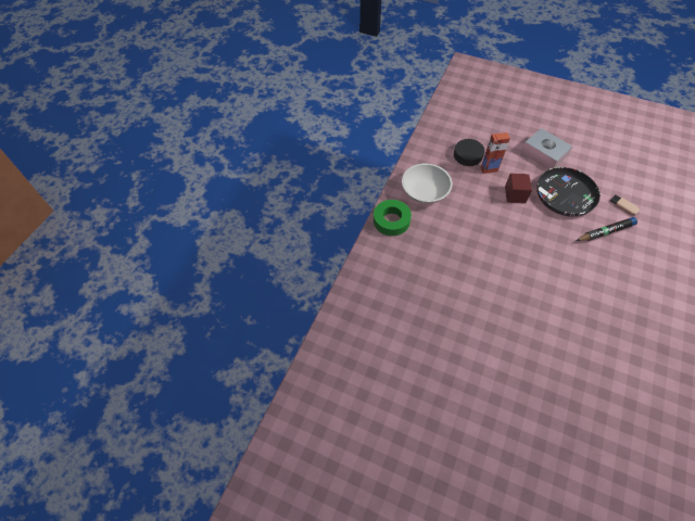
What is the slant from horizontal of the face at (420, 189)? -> 0 degrees
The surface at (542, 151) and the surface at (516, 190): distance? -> 118 millimetres
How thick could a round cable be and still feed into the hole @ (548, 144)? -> 26 millimetres
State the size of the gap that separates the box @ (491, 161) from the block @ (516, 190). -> 36 millimetres
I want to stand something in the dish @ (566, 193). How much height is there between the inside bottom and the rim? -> 14 millimetres
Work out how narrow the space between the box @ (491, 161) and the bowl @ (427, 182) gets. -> 73 millimetres
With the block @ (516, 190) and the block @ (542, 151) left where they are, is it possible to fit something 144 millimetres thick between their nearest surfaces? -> nope
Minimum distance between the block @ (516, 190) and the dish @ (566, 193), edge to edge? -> 19 millimetres
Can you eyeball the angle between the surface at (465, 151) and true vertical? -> 89 degrees
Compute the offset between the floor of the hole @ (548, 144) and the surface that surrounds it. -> 17 millimetres
